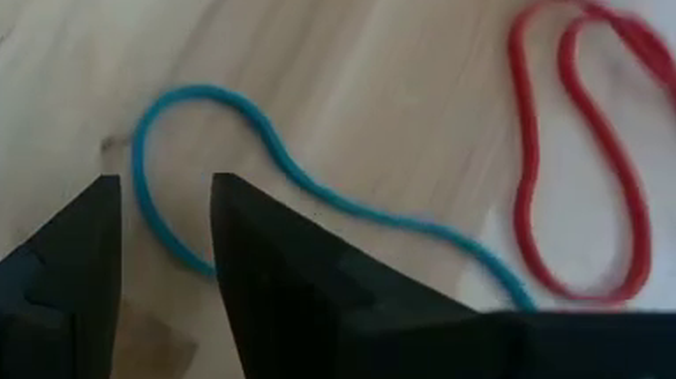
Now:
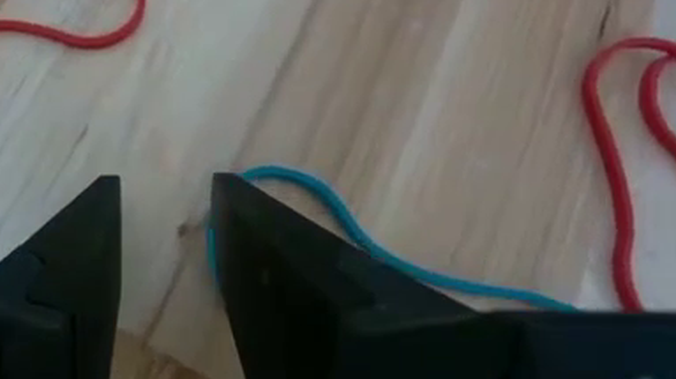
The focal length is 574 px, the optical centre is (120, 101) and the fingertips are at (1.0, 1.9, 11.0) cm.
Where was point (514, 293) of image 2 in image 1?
[427, 226]
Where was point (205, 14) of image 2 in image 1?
out of view
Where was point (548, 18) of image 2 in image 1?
out of view
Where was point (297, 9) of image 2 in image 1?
out of view
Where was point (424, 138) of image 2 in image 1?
[360, 68]
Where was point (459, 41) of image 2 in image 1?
out of view
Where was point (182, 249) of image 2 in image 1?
[105, 164]
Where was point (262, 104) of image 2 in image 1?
[202, 20]
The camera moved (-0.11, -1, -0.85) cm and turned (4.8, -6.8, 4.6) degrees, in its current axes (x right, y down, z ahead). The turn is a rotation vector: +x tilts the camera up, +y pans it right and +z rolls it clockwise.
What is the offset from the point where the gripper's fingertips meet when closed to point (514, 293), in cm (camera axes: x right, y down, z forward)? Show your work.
In image 1: (427, 226)
Lens distortion: small
With the camera's turn undone = (427, 226) rotated by (-4.8, 6.8, -4.6) degrees = (541, 259)
Shift in y = 259 - 293 = -34 px
Pixels from centre = 259 - 101 = 158 px
Depth = (focal length * move down - pixels from centre * move ahead) / shift = (574 * (-1) - 158 * (-0.85)) / (-34) = (-574 - (-134.3)) / (-34) = -439.7 / (-34) = 12.9 cm
Right of the camera ~ 9.0 cm
Down from the camera ~ 4.4 cm
Offset = (right, down, depth) - fingertips = (9.0, 4.4, 12.9) - (1.0, 1.9, 11.0) = (8.0, 2.5, 1.9) cm
Between the fingers? no
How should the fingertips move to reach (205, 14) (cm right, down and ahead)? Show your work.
In image 1: out of view, so can't triangulate
Estimated depth ~ 14.1 cm
Right of the camera = (x - centre x) * depth / focal length = (205 - 120) * 14.1 / 574 = 2.1 cm
Down from the camera = (y - centre y) * depth / focal length = (14 - 101) * 14.1 / 574 = -2.1 cm
Offset = (right, down, depth) - fingertips = (2.1, -2.1, 14.1) - (1.0, 1.9, 11.0) = (1.1, -4.0, 3.1) cm
Between the fingers? no
